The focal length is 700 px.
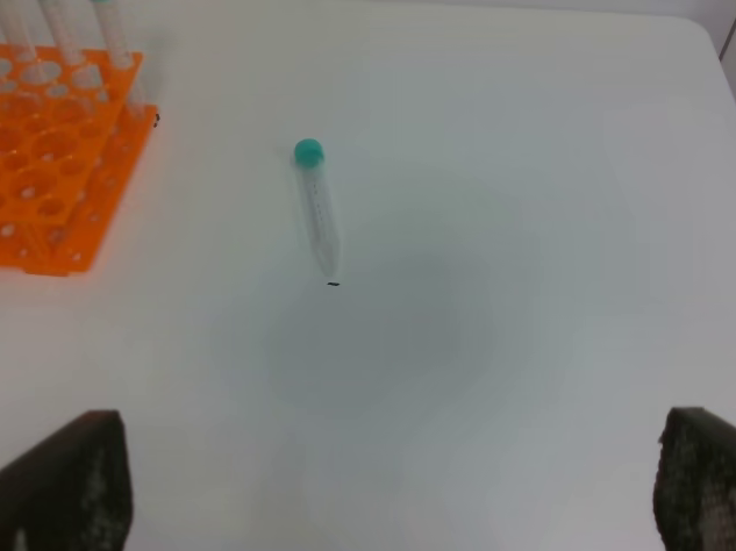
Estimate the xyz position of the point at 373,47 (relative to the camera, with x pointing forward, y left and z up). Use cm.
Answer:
(60.9, -0.5, 19.7)

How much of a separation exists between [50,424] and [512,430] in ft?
0.802

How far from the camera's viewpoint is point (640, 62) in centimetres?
58.0

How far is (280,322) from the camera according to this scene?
16.44 inches

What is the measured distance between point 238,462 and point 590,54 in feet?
1.446

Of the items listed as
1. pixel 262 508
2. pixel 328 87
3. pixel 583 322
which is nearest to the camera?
pixel 262 508

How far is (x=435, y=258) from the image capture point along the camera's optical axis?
0.448 meters

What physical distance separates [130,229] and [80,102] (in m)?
0.085

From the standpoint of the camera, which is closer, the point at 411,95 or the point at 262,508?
the point at 262,508

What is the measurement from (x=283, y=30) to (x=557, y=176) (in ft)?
0.951

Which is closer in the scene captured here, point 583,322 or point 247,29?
point 583,322

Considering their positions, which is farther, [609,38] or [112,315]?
[609,38]

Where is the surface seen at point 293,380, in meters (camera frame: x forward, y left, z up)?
(0.391, 0.042, -0.059)

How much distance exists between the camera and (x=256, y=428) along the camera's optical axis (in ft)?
1.221

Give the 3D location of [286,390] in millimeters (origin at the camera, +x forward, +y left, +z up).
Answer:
(387, 45, -63)

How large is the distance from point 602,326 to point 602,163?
145mm

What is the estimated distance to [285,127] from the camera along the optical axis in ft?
1.772

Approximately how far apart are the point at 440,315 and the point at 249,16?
14.90 inches

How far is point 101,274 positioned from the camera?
17.43 inches

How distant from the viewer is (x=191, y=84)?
0.581m

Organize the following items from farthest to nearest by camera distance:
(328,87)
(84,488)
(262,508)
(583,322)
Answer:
(328,87)
(583,322)
(262,508)
(84,488)

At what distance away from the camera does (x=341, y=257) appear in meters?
0.451

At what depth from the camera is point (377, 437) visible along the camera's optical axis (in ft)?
1.204
